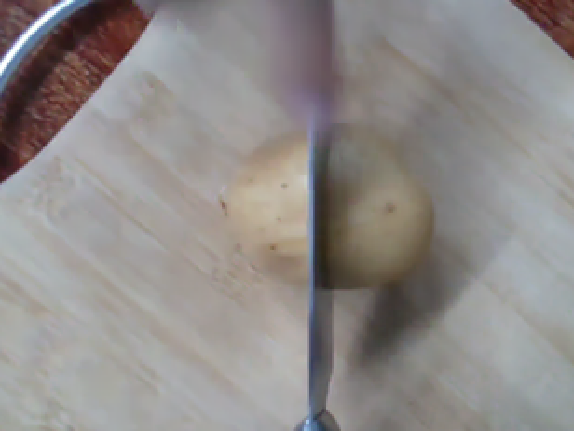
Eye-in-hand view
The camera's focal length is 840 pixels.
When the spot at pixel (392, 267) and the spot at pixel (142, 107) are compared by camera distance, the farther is the spot at pixel (142, 107).
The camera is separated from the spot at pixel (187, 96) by 28.0cm.
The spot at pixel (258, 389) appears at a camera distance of 28.0cm.
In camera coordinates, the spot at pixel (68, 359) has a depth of 27.8cm.
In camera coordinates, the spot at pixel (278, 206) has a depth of 21.1cm.
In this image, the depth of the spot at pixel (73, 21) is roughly 29.5cm.
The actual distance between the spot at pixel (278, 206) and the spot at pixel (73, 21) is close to 12.6cm.
